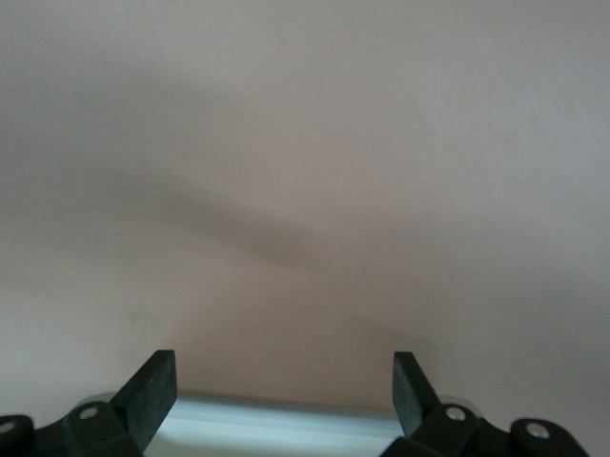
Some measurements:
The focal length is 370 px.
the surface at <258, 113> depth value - 25.6 centimetres
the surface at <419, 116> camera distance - 25.2 centimetres
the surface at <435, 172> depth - 26.3 centimetres
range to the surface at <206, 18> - 24.0 centimetres
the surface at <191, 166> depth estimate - 27.0 centimetres
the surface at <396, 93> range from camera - 24.8 centimetres
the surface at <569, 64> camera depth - 23.7 centimetres
